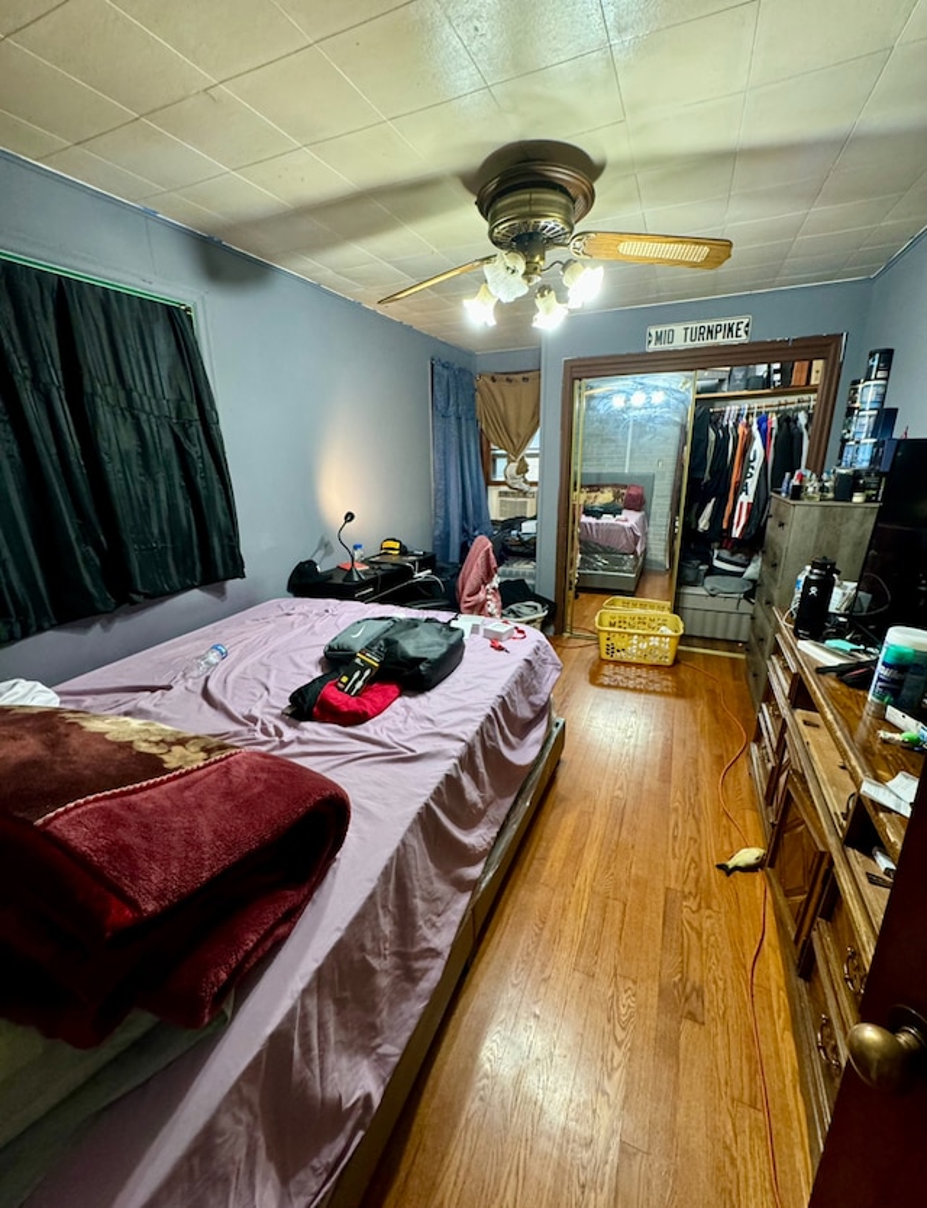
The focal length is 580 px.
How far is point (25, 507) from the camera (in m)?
1.815
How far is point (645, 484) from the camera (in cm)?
506.4
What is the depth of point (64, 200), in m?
1.842
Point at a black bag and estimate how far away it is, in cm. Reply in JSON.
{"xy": [403, 649], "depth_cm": 176.4}
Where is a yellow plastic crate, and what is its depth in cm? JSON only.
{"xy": [639, 635], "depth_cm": 327.2}
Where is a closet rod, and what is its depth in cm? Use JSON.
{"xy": [765, 404], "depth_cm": 379.2}
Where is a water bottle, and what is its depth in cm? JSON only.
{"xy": [816, 598], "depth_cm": 176.3}
